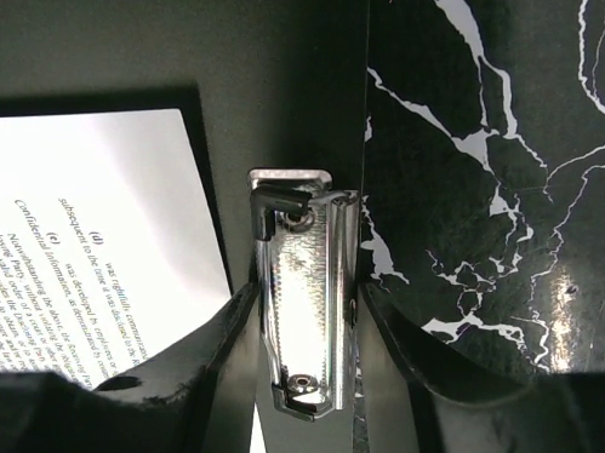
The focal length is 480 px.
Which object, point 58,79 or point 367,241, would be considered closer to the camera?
point 58,79

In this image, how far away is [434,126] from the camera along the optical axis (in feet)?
0.387

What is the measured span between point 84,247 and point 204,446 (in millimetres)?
94

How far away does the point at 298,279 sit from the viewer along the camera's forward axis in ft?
0.459

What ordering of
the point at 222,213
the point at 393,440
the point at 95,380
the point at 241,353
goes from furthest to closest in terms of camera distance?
the point at 95,380, the point at 222,213, the point at 241,353, the point at 393,440

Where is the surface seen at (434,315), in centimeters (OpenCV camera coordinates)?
(4.3, 2.9, 15.4)

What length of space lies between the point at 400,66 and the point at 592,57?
0.143 ft

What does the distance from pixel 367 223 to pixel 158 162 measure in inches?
2.35

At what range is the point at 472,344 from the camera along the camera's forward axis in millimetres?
161

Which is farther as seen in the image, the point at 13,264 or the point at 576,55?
the point at 13,264

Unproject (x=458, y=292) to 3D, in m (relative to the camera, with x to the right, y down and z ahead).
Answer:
(0.049, 0.021, 0.148)

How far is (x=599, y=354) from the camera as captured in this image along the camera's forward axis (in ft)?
0.527

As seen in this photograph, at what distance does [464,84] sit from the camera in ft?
0.366

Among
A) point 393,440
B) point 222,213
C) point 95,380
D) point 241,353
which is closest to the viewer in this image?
point 393,440

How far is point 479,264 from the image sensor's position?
142mm

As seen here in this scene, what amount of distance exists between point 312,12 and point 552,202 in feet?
0.267

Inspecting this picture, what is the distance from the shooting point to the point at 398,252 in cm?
14.1

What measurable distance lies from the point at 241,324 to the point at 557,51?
94mm

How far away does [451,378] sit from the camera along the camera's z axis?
2.91 inches

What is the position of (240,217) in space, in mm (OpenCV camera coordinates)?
(-18, -3, 136)

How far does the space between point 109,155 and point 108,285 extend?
47 millimetres

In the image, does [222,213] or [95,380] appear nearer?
[222,213]

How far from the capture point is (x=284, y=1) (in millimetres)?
104
